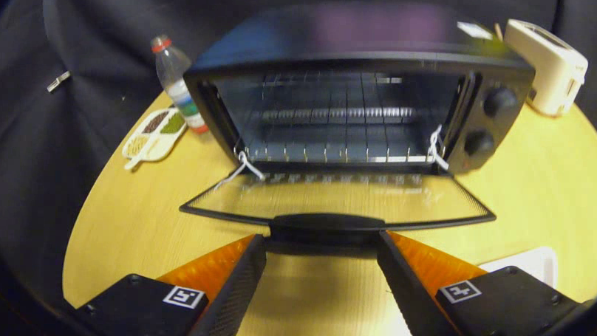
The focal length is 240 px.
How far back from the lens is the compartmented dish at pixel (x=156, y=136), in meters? Along the camera's viewing axis, the compartmented dish at pixel (x=156, y=136) is 0.422 m out.
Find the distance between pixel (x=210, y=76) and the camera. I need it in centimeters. Relative to the camera, pixel (x=210, y=76) sits at a depth of 19.1 cm.
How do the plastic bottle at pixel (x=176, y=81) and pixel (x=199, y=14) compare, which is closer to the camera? Comparing the plastic bottle at pixel (x=176, y=81) and pixel (x=199, y=14), the smaller distance from the camera belongs to the plastic bottle at pixel (x=176, y=81).
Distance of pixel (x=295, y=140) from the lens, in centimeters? From the lens, pixel (x=295, y=140) is about 32.9 cm away.
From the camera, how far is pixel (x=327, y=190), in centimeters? Pixel (x=327, y=190) appears at a camera distance of 31.1 cm.
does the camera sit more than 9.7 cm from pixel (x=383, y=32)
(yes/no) yes
